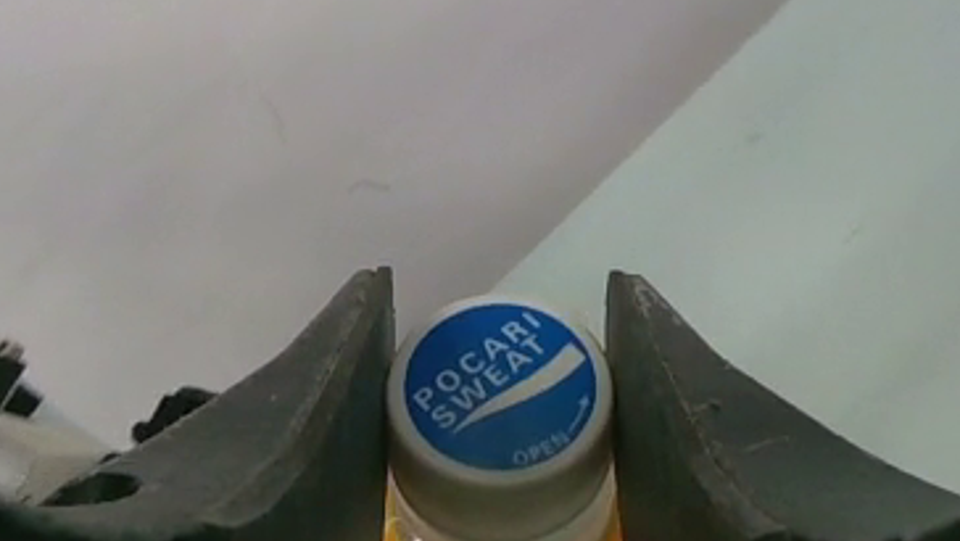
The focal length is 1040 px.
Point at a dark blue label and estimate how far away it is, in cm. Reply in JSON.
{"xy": [497, 378], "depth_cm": 13.1}
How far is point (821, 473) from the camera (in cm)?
7.7
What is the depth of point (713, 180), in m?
0.747
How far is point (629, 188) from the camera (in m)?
0.811
